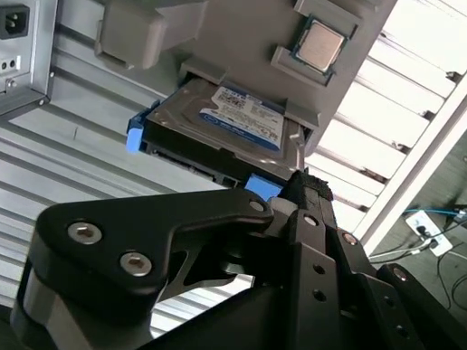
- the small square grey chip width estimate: 3.3 cm
